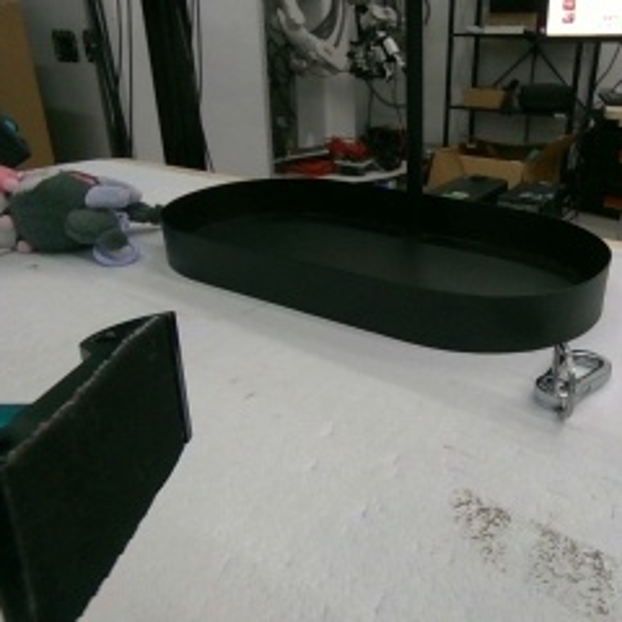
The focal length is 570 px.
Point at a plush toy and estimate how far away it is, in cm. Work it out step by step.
Position in the image: (68, 211)
Opposite edges: (50, 249), (56, 171)
Size in the image = sqrt((56 - 50)**2 + (249 - 171)**2) = 78 px
Physical size ~ 5.1 cm
Distance = focal length * physical size / size in the image = 570 * 5.1 / 78 = 37.3 cm
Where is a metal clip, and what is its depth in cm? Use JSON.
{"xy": [563, 387], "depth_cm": 22.6}
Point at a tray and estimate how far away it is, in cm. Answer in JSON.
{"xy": [454, 276], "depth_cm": 34.9}
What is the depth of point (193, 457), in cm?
19.6
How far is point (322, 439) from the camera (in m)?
0.21
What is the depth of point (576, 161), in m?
2.70
